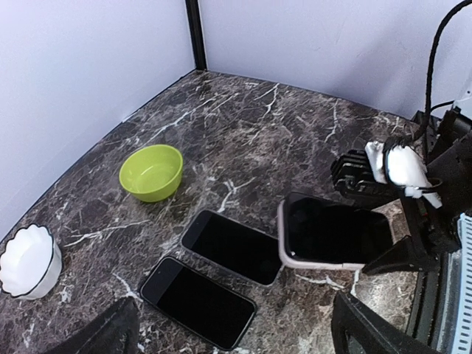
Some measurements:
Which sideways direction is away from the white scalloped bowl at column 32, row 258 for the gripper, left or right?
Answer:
right
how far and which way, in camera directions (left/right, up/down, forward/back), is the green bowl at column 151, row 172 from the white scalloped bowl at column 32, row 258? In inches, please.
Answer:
right by 8.4, up by 6.1, forward by 4.3
